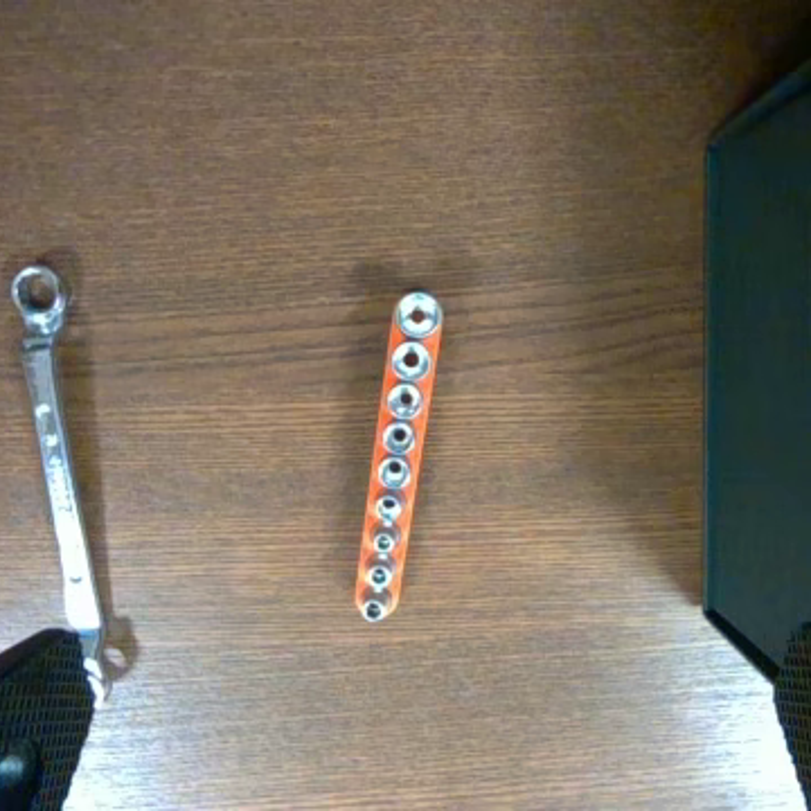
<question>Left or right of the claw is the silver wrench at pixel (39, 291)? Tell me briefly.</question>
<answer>Should be left.</answer>
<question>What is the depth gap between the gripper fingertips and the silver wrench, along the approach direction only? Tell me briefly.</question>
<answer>Estimated 0.191 m.</answer>
